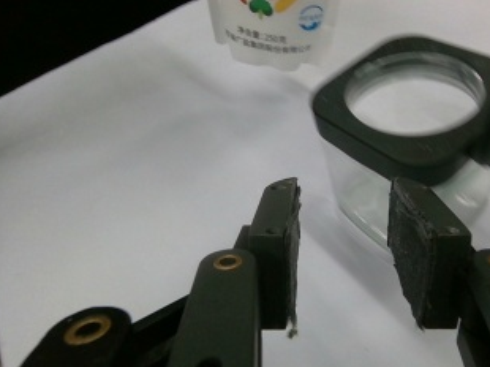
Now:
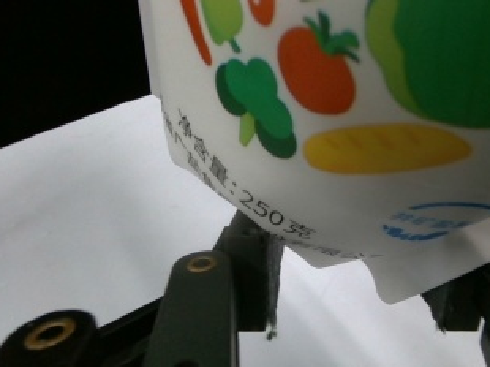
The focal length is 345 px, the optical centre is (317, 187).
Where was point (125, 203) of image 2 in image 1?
[110, 109]
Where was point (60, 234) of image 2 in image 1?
[71, 131]
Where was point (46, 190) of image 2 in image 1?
[56, 109]
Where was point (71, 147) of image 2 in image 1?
[69, 81]
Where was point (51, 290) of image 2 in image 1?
[70, 158]
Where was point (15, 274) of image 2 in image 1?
[47, 154]
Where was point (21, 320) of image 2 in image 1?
[56, 173]
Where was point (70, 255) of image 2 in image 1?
[78, 141]
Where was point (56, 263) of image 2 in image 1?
[71, 146]
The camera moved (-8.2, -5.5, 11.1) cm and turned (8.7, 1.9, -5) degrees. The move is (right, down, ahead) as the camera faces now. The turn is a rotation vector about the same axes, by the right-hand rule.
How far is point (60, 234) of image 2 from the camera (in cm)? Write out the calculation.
Match in image 1: (71, 131)
Lens distortion: small
Without the rotation = (71, 131) rotated by (-8.7, -1.9, 5) degrees = (62, 161)
Shift in y = 161 − 234 = -73 px
Pixels from centre = 161 − 187 = -26 px
Depth = (focal length × move down − pixels from centre × move ahead) / shift = (345 × (-5.5) − (-26) × 11.1) / (-73) = (-1897.5 − (-288.6)) / (-73) = -1608.9 / (-73) = 22.0 cm
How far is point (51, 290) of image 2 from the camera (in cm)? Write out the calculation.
Match in image 1: (70, 158)
Lens distortion: small
Without the rotation = (70, 158) rotated by (-8.7, -1.9, 5) degrees = (55, 188)
Shift in y = 188 − 290 = -102 px
Pixels from centre = 188 − 187 = 1 px
Depth = (focal length × move down − pixels from centre × move ahead) / shift = (345 × (-5.5) − 1 × 11.1) / (-102) = (-1897.5 − 11.1) / (-102) = -1908.6 / (-102) = 18.7 cm
